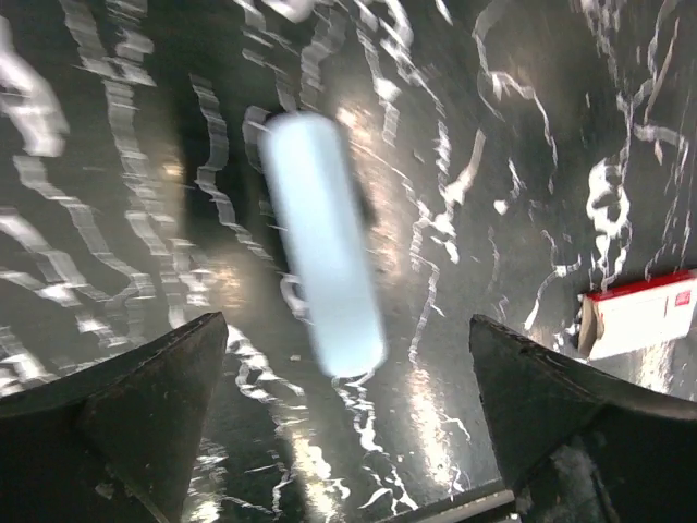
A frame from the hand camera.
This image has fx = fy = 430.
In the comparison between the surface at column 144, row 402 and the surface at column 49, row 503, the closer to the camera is the surface at column 49, row 503.
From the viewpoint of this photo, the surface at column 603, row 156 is 21.5 centimeters away.
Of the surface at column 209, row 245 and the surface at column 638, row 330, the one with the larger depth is the surface at column 638, row 330.
